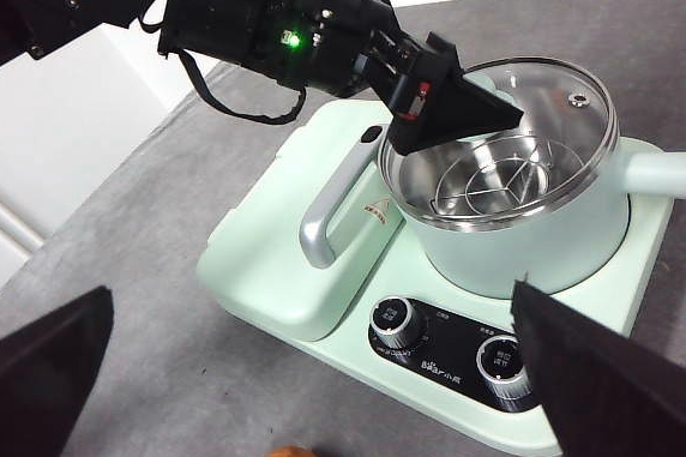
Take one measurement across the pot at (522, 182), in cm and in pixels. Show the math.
True size ~ 15.8 cm
Edges: (427, 256), (612, 105)
Size in the image = sqrt((612 - 427)**2 + (256 - 105)**2) = 239 px
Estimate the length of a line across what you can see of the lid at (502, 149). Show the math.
True size ~ 14.7 cm
Edges: (422, 219), (590, 74)
Size in the image = sqrt((590 - 422)**2 + (219 - 74)**2) = 222 px
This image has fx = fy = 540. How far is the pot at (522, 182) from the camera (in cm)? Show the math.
Depth = focal length * true size / size in the image = 540 * 15.8 / 239 = 35.7 cm
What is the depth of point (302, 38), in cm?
30.5
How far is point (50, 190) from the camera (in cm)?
154.1
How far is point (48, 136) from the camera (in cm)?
151.1
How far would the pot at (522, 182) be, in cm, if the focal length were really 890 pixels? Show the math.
Depth = focal length * true size / size in the image = 890 * 15.8 / 239 = 58.8 cm
